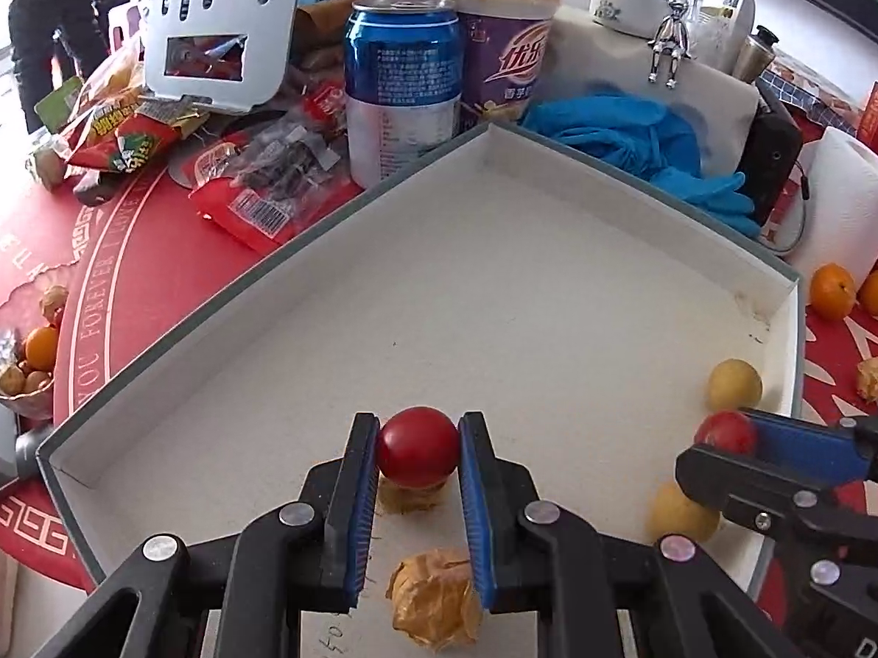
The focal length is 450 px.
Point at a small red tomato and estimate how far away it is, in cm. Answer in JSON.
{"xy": [417, 441], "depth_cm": 10.8}
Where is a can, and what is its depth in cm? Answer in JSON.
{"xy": [404, 42], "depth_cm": 18.7}
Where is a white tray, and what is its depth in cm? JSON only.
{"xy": [527, 285], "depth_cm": 20.9}
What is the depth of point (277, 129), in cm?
25.5
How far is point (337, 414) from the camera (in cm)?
16.3
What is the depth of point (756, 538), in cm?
11.0
